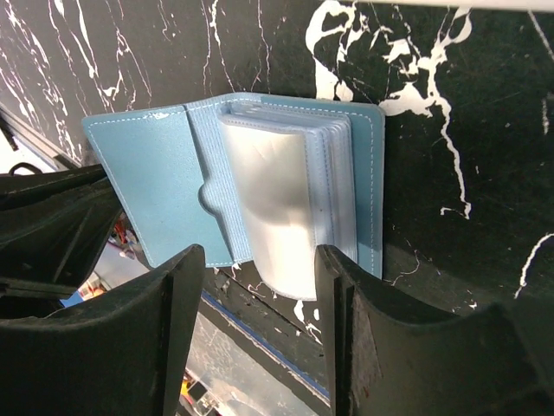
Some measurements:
From the camera, how far is the spot at pixel (x=23, y=211) in cm?
=> 16.7 cm
From the camera, how far is the spot at pixel (x=95, y=192) in cm?
=> 19.4 cm
From the camera, how far is the spot at pixel (x=108, y=302) in cm?
=> 8.0 cm
From the camera, how far is the spot at pixel (x=61, y=202) in cm?
=> 18.0 cm
From the camera, how far is the spot at pixel (x=418, y=230) in cm?
=> 13.9 cm
From the camera, how far is the spot at pixel (x=85, y=273) in cm?
=> 20.9 cm
